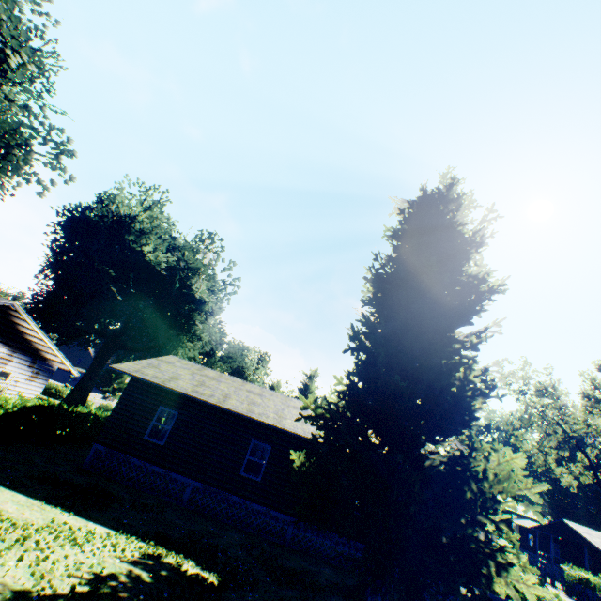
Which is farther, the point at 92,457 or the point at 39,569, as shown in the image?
the point at 92,457

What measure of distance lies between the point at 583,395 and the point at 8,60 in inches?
1819

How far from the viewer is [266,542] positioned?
1306 cm

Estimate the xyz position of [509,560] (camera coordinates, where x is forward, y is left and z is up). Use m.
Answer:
(9.09, -6.32, -7.86)

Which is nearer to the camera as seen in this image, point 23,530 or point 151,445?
point 23,530

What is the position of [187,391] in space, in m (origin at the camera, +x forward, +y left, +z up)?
(14.77, 5.56, -4.46)

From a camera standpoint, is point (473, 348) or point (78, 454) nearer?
point (473, 348)

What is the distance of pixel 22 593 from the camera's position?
18.6 feet

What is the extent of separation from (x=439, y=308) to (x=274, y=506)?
38.2 ft

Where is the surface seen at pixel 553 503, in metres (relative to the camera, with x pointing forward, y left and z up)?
(68.06, -57.32, -46.05)

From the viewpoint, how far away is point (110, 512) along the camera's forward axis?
10.5m

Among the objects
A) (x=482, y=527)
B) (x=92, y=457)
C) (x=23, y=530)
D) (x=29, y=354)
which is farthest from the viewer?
(x=29, y=354)

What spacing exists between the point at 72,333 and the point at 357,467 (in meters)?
36.7

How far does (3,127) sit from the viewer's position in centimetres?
1738

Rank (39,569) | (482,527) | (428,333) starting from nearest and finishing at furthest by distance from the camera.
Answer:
1. (39,569)
2. (482,527)
3. (428,333)

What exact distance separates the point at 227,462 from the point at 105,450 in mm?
5759

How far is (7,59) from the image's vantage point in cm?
1211

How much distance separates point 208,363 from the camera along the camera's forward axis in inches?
1454

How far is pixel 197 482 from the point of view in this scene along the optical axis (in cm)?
1405

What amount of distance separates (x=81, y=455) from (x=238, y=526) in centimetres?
933

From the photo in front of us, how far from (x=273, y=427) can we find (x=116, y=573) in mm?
7706

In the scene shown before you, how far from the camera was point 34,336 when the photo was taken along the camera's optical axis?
17.3m

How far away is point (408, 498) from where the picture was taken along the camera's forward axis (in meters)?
8.98
